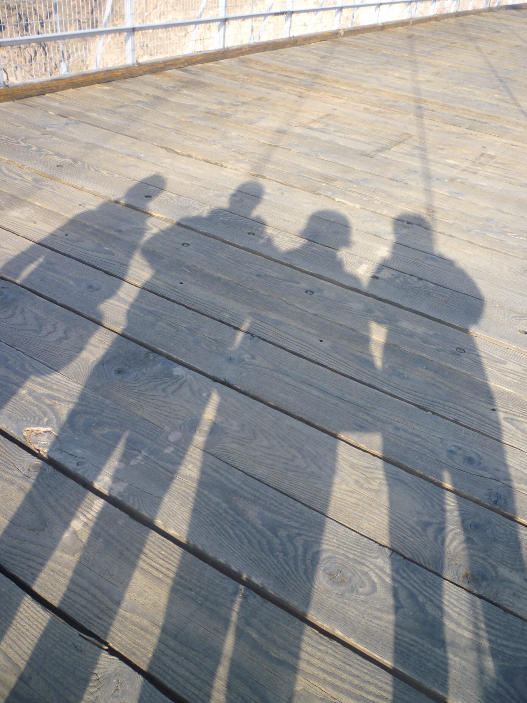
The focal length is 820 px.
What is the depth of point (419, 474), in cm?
120.4
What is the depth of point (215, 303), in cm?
148.8
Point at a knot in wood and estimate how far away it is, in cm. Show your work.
Position in the image: (344, 579)
Endpoints: (317, 570), (376, 588)
Apparent span = √((376 − 317)² + (588 − 570)²) = 62 px
True span ≈ 8.0 cm
Distance = focal length × true span ÷ apparent span = 820 × 8.0 ÷ 62 = 105.8 cm
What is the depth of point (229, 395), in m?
1.300
